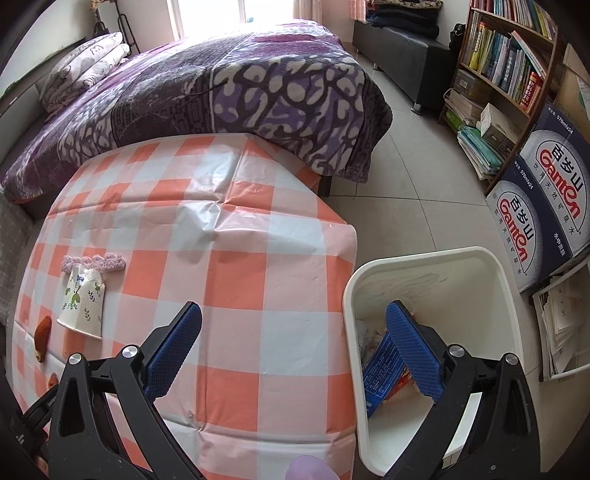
Measured from the camera, the spot at pixel (277, 249) is 221 mm away.
The spot at pixel (384, 239) has a depth from the camera of 531 mm.
Relative to the spot at pixel (323, 376), the spot at pixel (163, 159) is further back by 140 mm.
Along the camera's viewing axis, the spot at pixel (249, 59) is 320 mm out.
Measured from the camera, the spot at pixel (281, 271) is 211 mm away.
The distance from the camera to the spot at pixel (401, 192) is 610 mm.
